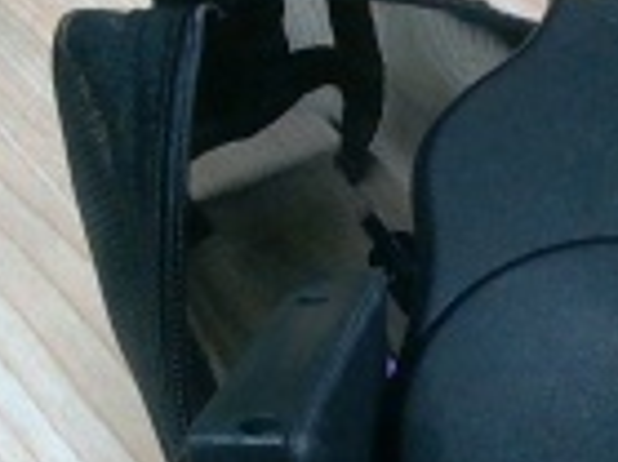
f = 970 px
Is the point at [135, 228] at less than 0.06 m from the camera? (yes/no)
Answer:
no
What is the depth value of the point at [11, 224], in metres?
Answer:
That's 0.236 m.
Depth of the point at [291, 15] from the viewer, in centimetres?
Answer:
Roughly 19.4 cm from the viewpoint.
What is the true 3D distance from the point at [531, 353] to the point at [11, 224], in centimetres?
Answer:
That's roughly 17.0 cm.
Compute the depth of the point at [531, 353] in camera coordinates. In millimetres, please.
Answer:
Approximately 90 mm.
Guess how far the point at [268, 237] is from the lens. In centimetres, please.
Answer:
22.4 cm, roughly.
